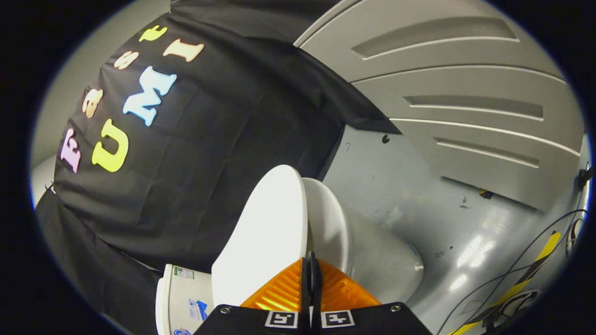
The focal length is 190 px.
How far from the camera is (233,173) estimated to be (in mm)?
1054

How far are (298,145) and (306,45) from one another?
927 millimetres

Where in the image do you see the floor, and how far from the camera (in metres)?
(449, 237), 0.366 metres

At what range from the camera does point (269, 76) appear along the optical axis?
42.27 inches

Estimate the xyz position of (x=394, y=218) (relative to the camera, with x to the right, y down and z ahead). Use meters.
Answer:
(0.320, 0.193, 0.565)

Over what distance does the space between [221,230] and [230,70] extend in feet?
3.634

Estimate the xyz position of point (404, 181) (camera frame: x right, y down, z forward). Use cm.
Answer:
(36.9, 5.1, 59.3)

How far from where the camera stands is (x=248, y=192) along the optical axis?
42.89 inches

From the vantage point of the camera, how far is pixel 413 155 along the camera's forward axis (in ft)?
1.988

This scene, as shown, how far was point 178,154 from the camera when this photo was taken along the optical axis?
0.945 m

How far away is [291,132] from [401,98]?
0.926 meters

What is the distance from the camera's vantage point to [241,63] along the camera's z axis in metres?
1.002

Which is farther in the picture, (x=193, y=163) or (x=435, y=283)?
(x=193, y=163)

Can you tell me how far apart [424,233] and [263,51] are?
128.5 cm

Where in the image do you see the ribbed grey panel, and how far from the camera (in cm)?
(461, 96), 15.4 cm

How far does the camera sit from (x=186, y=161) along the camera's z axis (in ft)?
3.155

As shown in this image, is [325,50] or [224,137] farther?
[224,137]

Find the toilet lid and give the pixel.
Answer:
(264, 231)

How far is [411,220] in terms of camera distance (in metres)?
0.502

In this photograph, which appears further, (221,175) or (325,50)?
(221,175)
